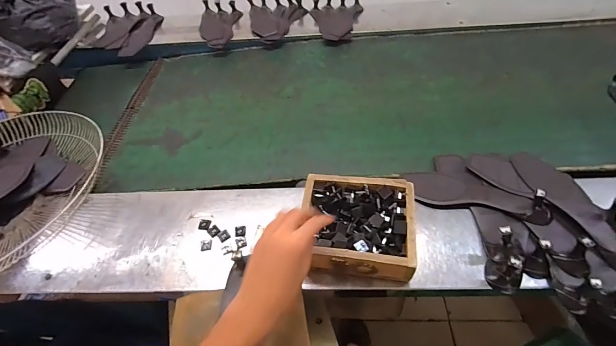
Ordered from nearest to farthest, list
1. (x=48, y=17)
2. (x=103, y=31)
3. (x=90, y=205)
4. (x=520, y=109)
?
1. (x=90, y=205)
2. (x=520, y=109)
3. (x=48, y=17)
4. (x=103, y=31)

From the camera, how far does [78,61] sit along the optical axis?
1.019 meters

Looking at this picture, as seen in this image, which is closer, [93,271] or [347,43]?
[93,271]

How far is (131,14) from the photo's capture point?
44.10 inches

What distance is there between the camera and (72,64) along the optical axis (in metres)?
1.004

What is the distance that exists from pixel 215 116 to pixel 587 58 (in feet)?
3.162

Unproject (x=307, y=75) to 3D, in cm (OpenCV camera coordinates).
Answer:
(-0.1, -27.2, 85.3)

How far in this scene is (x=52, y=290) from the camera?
52.4 cm

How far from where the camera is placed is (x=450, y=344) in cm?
111.5

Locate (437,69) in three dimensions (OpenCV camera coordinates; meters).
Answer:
(0.349, -0.279, 0.818)

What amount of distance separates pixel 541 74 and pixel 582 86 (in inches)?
3.54

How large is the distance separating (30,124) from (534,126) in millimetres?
1170

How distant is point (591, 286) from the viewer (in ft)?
1.374

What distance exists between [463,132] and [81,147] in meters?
0.866

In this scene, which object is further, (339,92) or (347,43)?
(347,43)

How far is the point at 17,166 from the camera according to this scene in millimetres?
644

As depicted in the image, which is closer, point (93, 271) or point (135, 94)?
point (93, 271)

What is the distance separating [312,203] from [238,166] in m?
0.238

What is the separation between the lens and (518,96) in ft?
2.374

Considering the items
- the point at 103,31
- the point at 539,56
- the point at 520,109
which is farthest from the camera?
the point at 103,31

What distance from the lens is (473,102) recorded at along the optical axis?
72.5 centimetres

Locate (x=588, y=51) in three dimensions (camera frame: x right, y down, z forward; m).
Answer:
(0.733, -0.318, 0.787)

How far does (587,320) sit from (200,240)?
3.460 feet
